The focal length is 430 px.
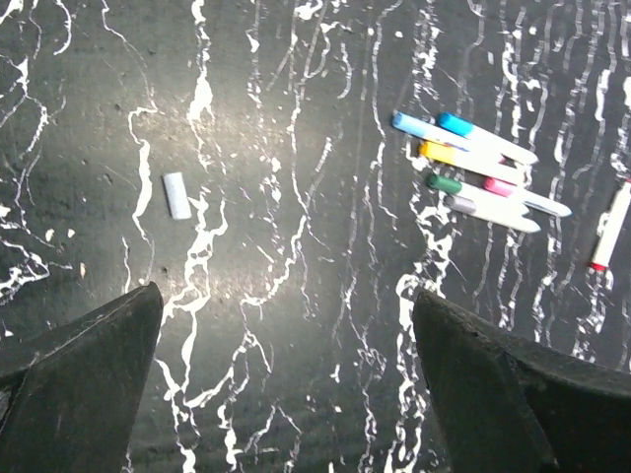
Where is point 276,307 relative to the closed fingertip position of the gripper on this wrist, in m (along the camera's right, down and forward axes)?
(-0.019, 0.035, 0.179)

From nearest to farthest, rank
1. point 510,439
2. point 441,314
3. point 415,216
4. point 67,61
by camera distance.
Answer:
point 510,439 → point 441,314 → point 67,61 → point 415,216

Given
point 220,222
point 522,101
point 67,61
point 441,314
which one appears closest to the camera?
point 441,314

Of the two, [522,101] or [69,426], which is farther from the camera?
[522,101]

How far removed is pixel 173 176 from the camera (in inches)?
10.71

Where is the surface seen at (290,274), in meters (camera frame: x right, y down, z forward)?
(-0.020, 0.029, 0.329)

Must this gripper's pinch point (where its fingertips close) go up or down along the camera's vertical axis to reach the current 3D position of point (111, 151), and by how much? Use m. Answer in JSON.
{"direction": "up", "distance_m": 0.073}

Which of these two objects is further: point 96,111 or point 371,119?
point 371,119

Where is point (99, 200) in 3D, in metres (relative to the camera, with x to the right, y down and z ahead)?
(-0.135, -0.022, 0.258)

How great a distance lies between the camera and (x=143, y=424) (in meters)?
0.29

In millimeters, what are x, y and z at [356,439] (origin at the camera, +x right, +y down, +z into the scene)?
(37, 185, 387)

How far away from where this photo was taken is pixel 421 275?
39.1cm

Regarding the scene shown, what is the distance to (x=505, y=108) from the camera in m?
0.41

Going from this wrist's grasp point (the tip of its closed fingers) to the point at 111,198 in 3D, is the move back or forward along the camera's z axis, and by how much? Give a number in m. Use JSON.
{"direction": "forward", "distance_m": 0.112}

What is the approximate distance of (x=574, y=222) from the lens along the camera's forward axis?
482 mm

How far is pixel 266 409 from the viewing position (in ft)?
1.11

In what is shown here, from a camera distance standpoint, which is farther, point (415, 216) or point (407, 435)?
point (407, 435)

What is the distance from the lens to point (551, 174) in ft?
1.48

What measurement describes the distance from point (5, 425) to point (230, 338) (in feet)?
0.83

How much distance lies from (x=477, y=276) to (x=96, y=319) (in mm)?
385

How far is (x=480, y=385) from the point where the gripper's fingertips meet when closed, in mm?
72

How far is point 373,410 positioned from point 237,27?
335mm

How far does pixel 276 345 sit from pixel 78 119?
0.689 feet

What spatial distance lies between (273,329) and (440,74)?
25.2cm

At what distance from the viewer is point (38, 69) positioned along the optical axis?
9.14 inches

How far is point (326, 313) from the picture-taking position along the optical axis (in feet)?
1.15

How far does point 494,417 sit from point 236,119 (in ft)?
0.82
